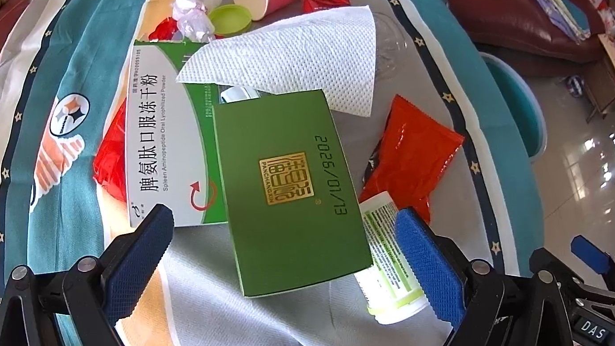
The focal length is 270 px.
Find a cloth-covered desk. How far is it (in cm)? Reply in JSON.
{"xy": [81, 58], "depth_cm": 28.1}
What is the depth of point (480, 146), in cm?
25.0
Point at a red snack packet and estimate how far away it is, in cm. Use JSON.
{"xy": [412, 156], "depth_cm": 22.4}
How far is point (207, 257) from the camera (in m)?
0.188
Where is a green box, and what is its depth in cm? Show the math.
Pixel: (289, 187)
Opposite edges: (225, 203), (349, 177)
Apparent size = √((349 − 225)² + (203 − 177)²) = 127 px
Real size ≈ 5.9 cm
Distance = focal length × real size ÷ apparent size = 270 × 5.9 ÷ 127 = 12.5 cm
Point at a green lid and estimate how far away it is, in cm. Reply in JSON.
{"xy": [229, 18], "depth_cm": 31.1}
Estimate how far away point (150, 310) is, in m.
0.164
